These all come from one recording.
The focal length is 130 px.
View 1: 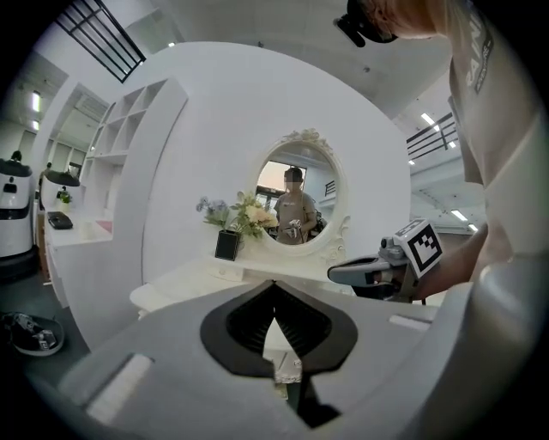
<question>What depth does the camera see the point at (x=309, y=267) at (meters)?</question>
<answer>About 0.663 m.</answer>
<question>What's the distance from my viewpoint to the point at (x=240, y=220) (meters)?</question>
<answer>About 0.565 m.</answer>
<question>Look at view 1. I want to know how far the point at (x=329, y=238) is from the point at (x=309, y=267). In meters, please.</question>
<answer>About 0.193 m.</answer>
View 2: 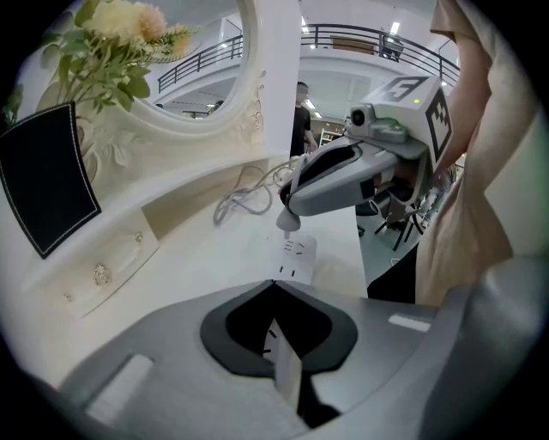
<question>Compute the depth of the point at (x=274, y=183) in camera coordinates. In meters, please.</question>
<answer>About 0.403 m.</answer>
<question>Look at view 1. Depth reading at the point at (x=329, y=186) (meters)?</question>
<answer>About 0.740 m.</answer>
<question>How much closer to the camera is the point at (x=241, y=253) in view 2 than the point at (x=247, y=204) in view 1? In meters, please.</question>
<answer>0.404 m.</answer>
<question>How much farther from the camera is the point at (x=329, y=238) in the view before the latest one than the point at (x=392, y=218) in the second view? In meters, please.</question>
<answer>0.546 m.</answer>
